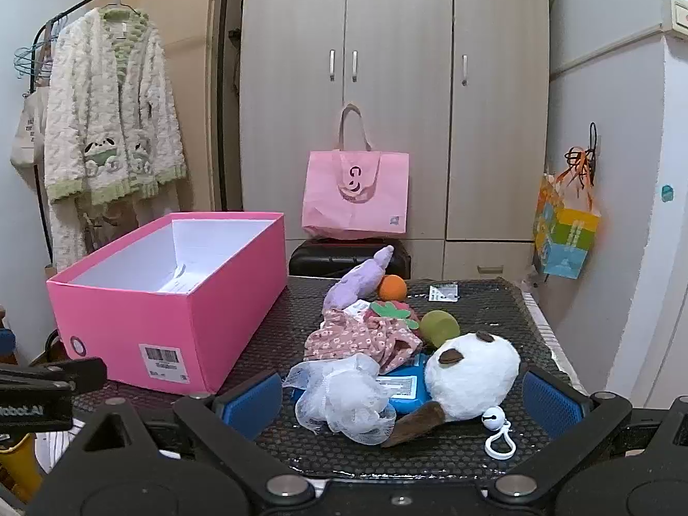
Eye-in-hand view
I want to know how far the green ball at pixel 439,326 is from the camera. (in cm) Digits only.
41.1

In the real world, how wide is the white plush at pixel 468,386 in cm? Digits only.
8.1

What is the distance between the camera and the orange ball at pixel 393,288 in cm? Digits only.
51.2

